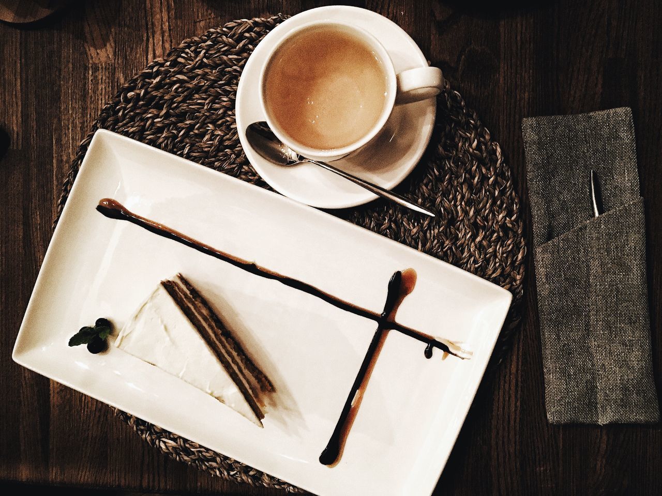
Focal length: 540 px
Q: How far is the point at column 599, row 178 from where the picture was taken? Report lengths in m. Roughly is fine.
A: 0.41 m.
Q: Compare the depth of the white coffee cup @ column 394, row 90 and the gray linen napkin @ column 590, row 269; which is closer to the camera?
A: The white coffee cup.
Q: Judging from the image, how far is the gray linen napkin @ column 590, row 269 from the point at column 135, row 239? Report lengths in m. Roughly is fine.
A: 0.36 m.
Q: Guess how far the metal spoon @ column 292, row 158 is from the lens. Report lengths in m. Roughly is fine.
A: 0.40 m.
Q: Give an estimate of the distance between the white coffee cup @ column 394, row 90 and the metal spoon @ column 292, row 158. Report lengths in m. Roughly is fine.
A: 0.09 m.
Q: What's the camera's distance to the slice of layered cake @ column 194, row 346? Report lengths in m. Roughly is fine.
A: 0.42 m.
